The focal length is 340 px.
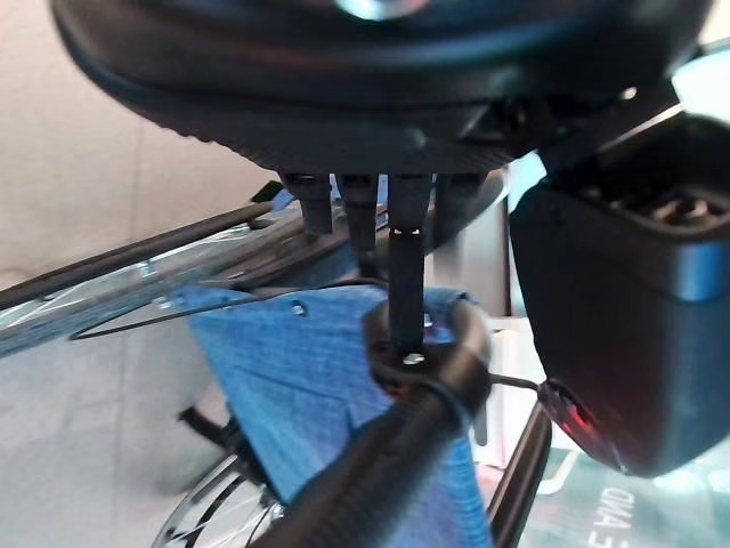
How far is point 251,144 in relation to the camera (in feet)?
0.20

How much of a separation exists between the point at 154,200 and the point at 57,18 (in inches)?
32.44

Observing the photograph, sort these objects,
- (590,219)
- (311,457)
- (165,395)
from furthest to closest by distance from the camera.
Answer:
(165,395) → (311,457) → (590,219)

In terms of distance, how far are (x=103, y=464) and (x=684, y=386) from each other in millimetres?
892

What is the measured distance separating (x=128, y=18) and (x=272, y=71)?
18 mm

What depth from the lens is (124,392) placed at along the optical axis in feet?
2.26

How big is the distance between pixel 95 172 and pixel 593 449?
856 mm

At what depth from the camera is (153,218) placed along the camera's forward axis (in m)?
0.73

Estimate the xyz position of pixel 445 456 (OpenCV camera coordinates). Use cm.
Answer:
(1.9, 5.2, 10.6)

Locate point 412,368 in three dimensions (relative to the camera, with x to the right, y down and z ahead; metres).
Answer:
(0.011, 0.029, 0.122)

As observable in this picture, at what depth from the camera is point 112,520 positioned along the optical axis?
0.66 metres

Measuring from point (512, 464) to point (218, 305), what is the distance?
1.792 ft

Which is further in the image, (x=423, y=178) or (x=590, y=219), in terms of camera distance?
(x=423, y=178)

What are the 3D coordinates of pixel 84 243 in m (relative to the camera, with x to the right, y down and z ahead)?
(-0.549, -0.080, 0.639)

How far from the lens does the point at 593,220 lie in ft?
0.20

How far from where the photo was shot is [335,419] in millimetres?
286

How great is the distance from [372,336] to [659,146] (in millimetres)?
105

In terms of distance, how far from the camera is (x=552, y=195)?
0.213ft

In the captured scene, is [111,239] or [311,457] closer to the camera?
[311,457]

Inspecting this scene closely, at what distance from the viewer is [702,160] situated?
53 millimetres

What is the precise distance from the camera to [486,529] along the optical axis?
230 millimetres

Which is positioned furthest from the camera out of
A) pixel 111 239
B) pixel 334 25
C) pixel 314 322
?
pixel 111 239

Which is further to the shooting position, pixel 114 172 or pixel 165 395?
pixel 165 395
